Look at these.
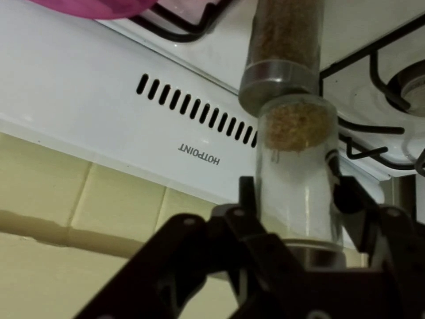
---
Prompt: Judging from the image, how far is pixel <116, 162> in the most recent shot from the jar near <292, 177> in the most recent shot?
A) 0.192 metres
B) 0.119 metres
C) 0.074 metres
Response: A)

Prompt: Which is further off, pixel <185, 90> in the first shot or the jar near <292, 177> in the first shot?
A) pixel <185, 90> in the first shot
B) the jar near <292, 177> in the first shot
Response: A)

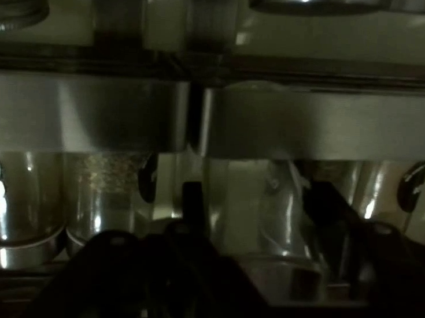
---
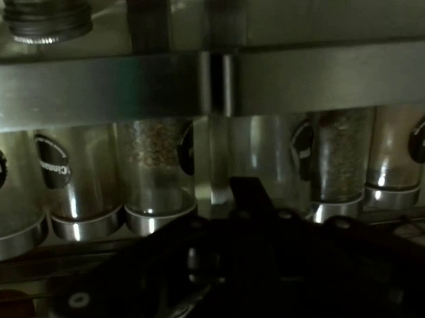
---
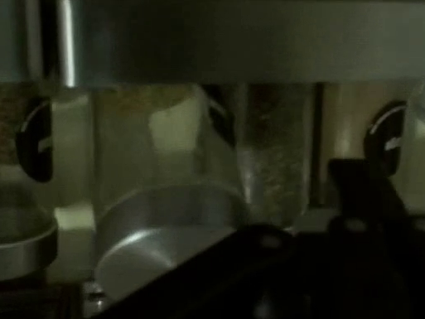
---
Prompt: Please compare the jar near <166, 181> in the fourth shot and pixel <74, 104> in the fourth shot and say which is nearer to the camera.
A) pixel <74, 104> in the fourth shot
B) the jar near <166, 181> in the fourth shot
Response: B)

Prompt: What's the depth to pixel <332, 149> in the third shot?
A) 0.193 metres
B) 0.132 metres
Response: A)

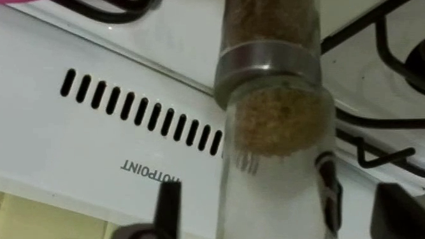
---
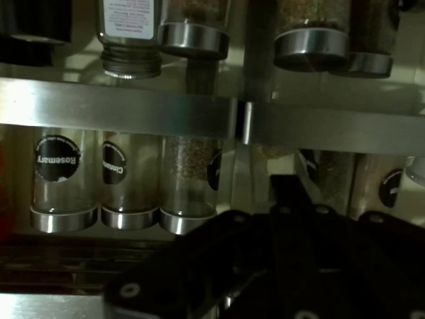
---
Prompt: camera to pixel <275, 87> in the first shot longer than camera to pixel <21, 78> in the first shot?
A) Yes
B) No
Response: B)

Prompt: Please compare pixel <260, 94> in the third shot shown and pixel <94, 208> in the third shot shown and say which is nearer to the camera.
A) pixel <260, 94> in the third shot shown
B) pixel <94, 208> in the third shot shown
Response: A)

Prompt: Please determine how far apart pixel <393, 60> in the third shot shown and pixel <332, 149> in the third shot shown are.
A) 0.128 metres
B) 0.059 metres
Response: B)

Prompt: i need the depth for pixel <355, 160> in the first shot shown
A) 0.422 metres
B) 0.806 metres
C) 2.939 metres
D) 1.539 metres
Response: A)

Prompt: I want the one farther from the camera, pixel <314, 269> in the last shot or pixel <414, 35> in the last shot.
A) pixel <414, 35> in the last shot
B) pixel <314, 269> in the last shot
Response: A)

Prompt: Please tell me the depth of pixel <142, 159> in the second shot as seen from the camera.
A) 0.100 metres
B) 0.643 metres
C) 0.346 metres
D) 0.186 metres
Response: D)

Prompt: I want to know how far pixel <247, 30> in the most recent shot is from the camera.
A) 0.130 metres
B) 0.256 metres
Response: B)

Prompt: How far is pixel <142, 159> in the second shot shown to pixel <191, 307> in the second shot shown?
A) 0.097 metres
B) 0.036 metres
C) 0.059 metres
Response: A)

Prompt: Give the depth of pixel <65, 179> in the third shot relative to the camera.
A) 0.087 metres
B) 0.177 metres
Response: B)

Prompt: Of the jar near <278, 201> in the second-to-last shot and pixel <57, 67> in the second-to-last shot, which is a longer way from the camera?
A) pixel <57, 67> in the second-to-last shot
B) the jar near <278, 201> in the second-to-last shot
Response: A)

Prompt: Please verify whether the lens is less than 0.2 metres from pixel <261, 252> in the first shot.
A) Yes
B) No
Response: A)

